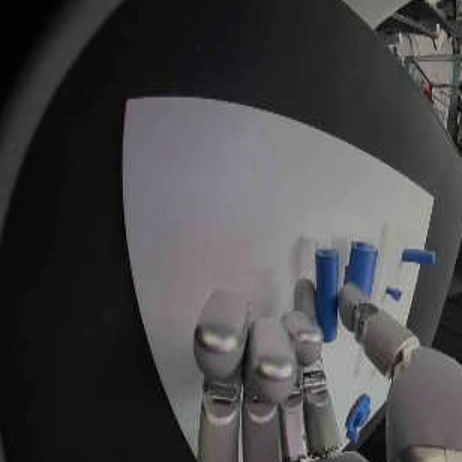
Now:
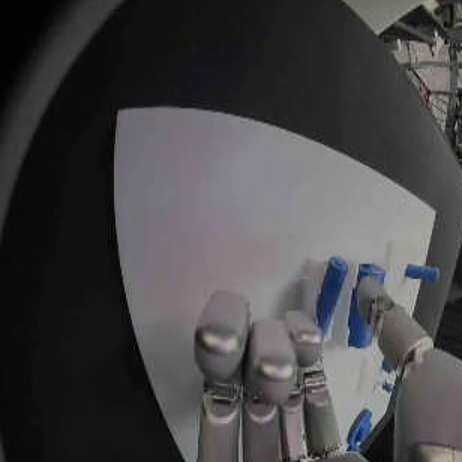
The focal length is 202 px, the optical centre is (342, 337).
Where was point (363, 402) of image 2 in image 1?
[362, 386]
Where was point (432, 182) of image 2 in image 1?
[431, 170]
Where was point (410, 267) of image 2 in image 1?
[406, 251]
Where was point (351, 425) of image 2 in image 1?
[350, 410]
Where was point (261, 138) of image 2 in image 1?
[262, 124]
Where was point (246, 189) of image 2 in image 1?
[248, 170]
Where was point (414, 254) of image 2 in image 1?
[412, 238]
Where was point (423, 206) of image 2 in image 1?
[421, 192]
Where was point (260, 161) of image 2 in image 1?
[261, 144]
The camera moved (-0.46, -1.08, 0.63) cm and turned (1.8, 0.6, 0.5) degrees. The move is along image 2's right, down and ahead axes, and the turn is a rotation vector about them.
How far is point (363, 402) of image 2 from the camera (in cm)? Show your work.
Match in image 1: (362, 386)
Lens distortion: too large to triangulate
Depth ≈ 32.4 cm
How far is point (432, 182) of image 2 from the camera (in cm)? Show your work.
Match in image 1: (431, 170)
Lens distortion: too large to triangulate
Depth ≈ 25.7 cm
